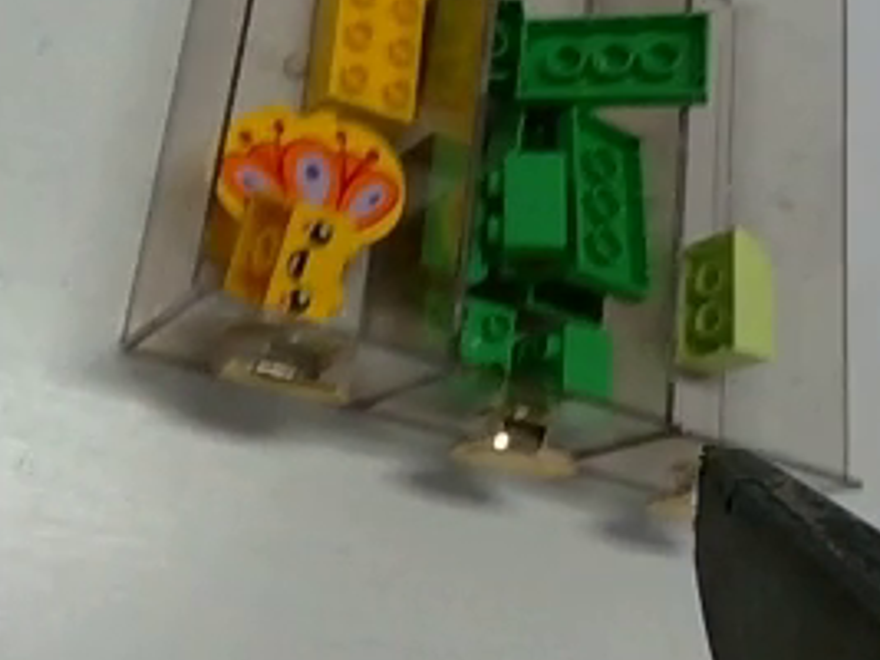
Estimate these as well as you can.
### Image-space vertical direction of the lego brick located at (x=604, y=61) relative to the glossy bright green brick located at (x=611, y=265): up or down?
up

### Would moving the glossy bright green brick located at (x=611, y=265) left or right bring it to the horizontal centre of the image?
left

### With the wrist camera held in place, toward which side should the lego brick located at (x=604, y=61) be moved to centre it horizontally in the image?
left

